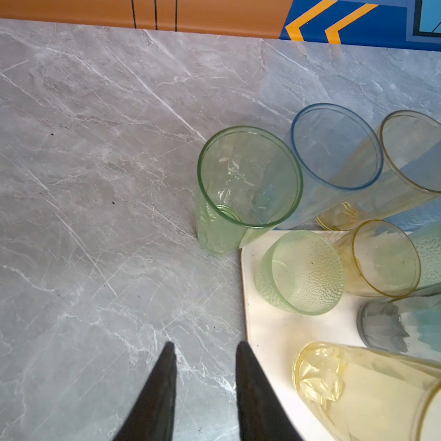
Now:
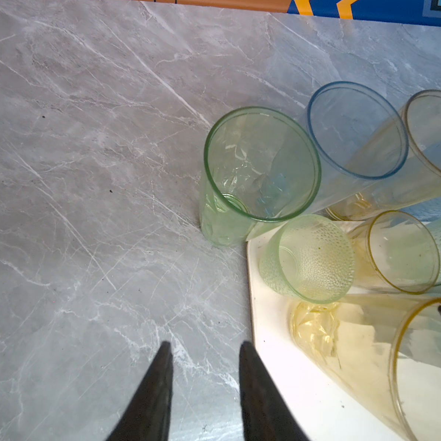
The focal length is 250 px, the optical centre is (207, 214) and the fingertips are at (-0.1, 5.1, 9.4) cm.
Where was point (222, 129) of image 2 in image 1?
[215, 145]
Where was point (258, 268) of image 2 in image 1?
[253, 279]
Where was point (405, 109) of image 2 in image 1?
[381, 128]
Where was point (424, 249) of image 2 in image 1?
[406, 256]
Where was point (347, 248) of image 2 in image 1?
[337, 263]
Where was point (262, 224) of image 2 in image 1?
[253, 230]
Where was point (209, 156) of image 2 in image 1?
[202, 170]
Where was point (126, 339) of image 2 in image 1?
[125, 342]
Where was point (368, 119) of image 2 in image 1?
[350, 136]
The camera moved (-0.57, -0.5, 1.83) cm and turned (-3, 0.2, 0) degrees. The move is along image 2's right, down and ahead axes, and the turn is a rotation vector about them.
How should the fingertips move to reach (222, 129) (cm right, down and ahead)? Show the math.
Same point in image 1: (215, 145)
Lens distortion: small
With the camera's turn undone = (215, 145) rotated by (3, -0.2, 0) degrees = (214, 131)
Shift in x = 214 − 222 = -8 px, too small to triangulate
Depth by eye ≈ 18.0 cm
Right of the camera ≈ 1.1 cm
Down from the camera ≈ -5.7 cm
Offset = (right, down, depth) − fingertips = (1.1, -5.7, 18.0) − (-0.1, 5.1, 9.4) = (1.2, -10.8, 8.6) cm
Between the fingers? no
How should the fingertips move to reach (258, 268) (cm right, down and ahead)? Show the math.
Same point in image 1: (253, 279)
Lens distortion: small
With the camera's turn undone = (253, 279) rotated by (3, -0.2, 0) degrees = (252, 265)
Shift in x = 252 − 258 = -6 px, too small to triangulate
Depth by eye ≈ 28.4 cm
Right of the camera ≈ 5.9 cm
Down from the camera ≈ 5.8 cm
Offset = (right, down, depth) − fingertips = (5.9, 5.8, 28.4) − (-0.1, 5.1, 9.4) = (6.0, 0.7, 19.0) cm
Between the fingers? no
